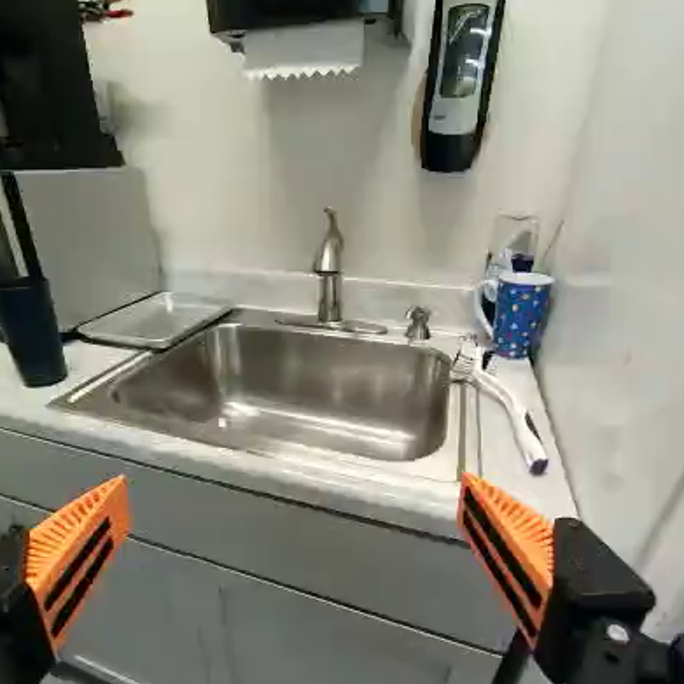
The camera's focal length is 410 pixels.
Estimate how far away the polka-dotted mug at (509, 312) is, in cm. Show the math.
Actual span ~ 14.7 cm
Endpoints: (502, 356), (517, 272)
Span in pixels = sqrt((517 - 502)**2 + (356 - 272)**2) = 85 px
Depth = focal length * actual span / span in pixels = 410 * 14.7 / 85 = 70.9 cm
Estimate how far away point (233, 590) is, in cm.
62.0
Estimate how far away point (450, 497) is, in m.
0.444
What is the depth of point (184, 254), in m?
1.085
